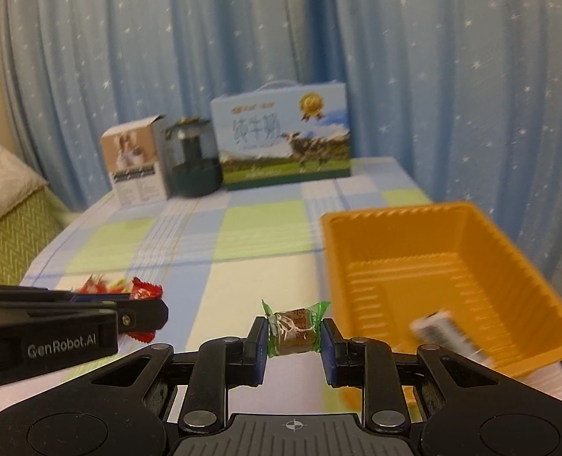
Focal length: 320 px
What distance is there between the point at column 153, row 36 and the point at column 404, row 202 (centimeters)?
roughly 90.6 cm
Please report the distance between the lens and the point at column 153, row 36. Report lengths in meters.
roughly 0.849 m
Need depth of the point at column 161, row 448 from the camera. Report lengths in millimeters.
roughly 45 mm
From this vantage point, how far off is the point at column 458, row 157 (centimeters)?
roughly 76.8 cm
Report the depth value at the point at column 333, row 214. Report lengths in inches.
roughly 16.1 in
